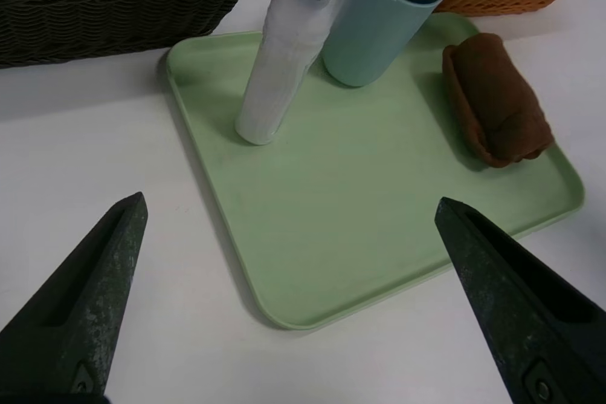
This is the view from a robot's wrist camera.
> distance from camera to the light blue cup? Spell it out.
Twelve inches
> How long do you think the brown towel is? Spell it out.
Five inches
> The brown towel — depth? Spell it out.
Fourteen inches
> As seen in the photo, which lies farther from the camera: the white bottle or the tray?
The tray
